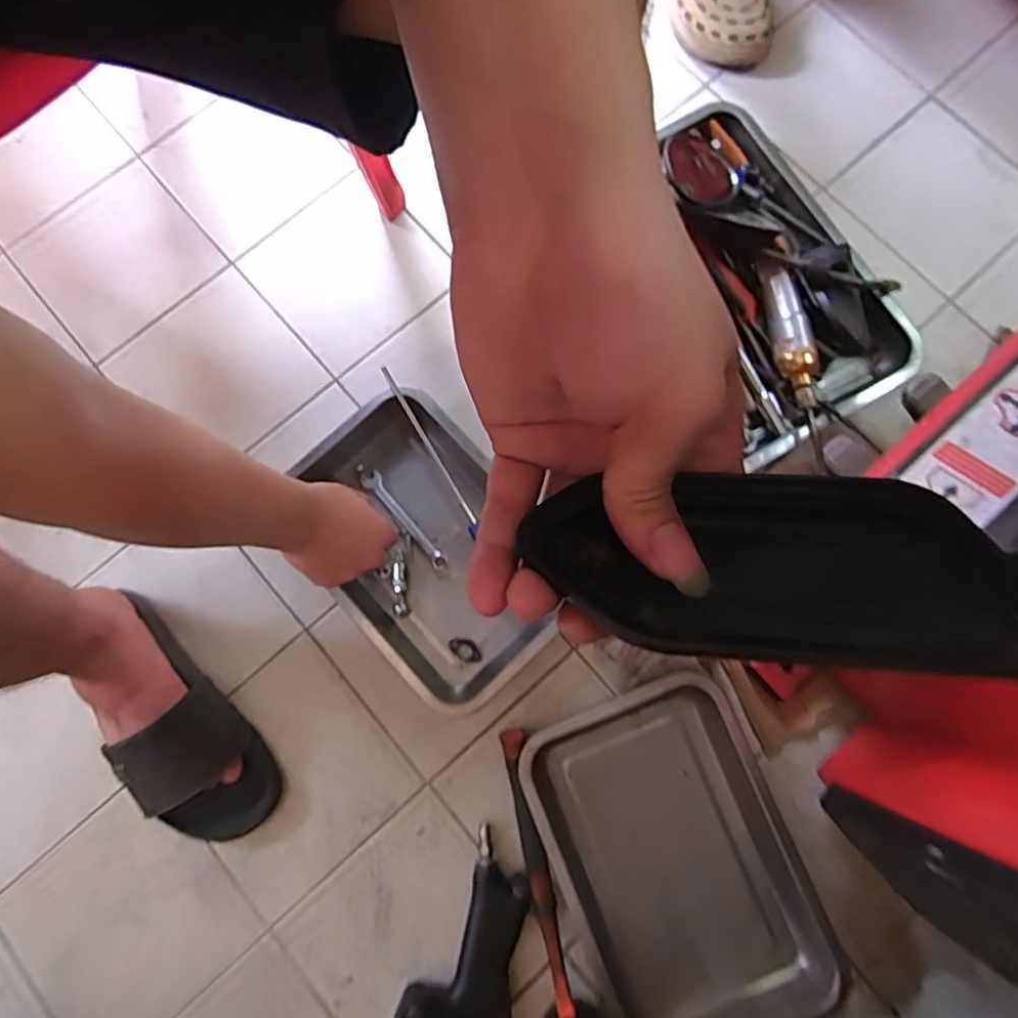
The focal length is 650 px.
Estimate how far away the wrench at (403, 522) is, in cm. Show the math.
Edge pixels: (358, 465), (447, 565)
Actual size across the view ≈ 14.5 cm
Size in the image = sqrt((447 - 358)^2 + (565 - 465)^2) = 134 px
Depth = focal length * actual size / size in the image = 650 * 14.5 / 134 = 70.3 cm
